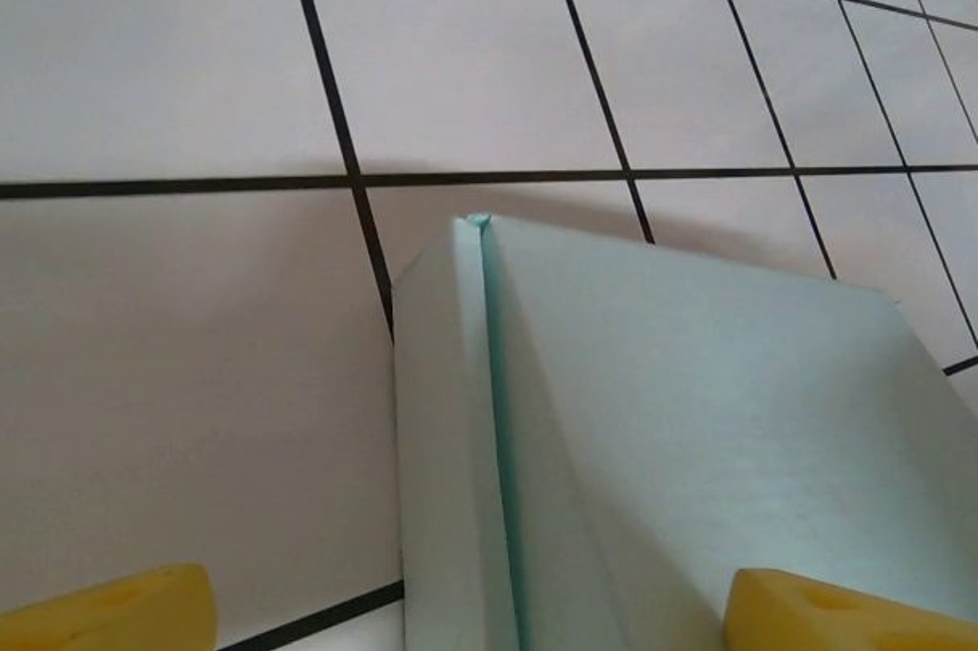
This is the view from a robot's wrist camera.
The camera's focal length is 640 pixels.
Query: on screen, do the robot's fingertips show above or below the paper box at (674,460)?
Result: Below.
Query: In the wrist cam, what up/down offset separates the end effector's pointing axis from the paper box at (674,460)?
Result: Up: 1.0 centimeters.
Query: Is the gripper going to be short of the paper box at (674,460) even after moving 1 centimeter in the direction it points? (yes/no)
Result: Yes.
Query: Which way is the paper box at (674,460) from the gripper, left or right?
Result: Right.
